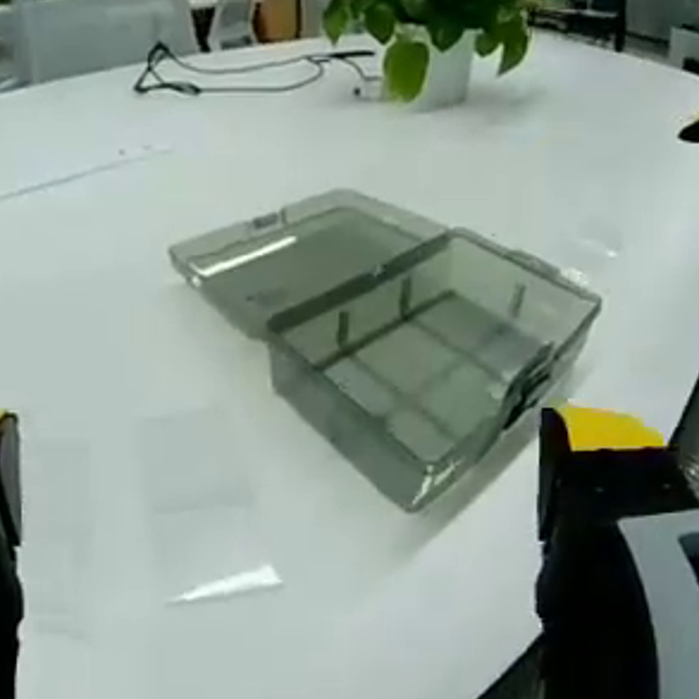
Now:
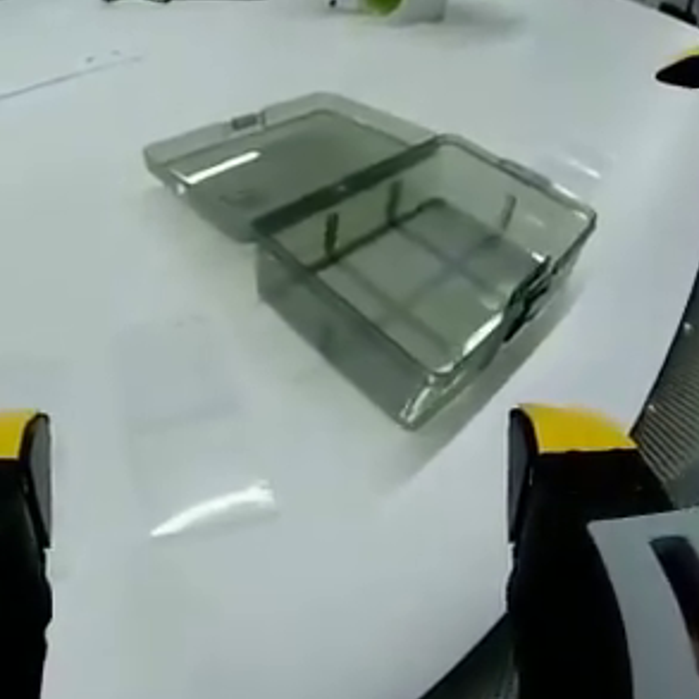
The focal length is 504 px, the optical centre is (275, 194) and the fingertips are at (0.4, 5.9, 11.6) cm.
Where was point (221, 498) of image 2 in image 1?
[233, 573]
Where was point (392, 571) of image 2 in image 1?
[392, 644]
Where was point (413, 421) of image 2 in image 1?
[416, 505]
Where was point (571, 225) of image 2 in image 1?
[577, 311]
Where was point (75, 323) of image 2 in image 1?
[96, 410]
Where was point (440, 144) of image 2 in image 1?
[451, 238]
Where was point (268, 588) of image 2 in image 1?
[274, 655]
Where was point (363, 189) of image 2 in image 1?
[376, 285]
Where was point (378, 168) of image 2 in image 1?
[391, 264]
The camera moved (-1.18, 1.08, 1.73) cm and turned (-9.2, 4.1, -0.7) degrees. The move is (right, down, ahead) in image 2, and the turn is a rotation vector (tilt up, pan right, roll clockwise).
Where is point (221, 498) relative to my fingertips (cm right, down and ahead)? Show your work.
Same point in image 1: (233, 573)
Lens distortion: too large to triangulate
Depth by eye ≈ 16.7 cm
Right of the camera ≈ -2.0 cm
Down from the camera ≈ 11.7 cm
From the fingertips = (right, down, depth) - fingertips = (-2.0, 11.7, 16.7) - (0.4, 5.9, 11.6) = (-2.4, 5.8, 5.1) cm
Is that point where the fingertips would close? no
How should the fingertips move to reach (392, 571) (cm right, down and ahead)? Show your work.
Same point in image 1: (392, 644)
Lens distortion: too large to triangulate
Depth by eye ≈ 14.1 cm
Right of the camera ≈ 4.2 cm
Down from the camera ≈ 13.7 cm
From the fingertips = (right, down, depth) - fingertips = (4.2, 13.7, 14.1) - (0.4, 5.9, 11.6) = (3.8, 7.8, 2.5) cm
Is that point where the fingertips would close? no
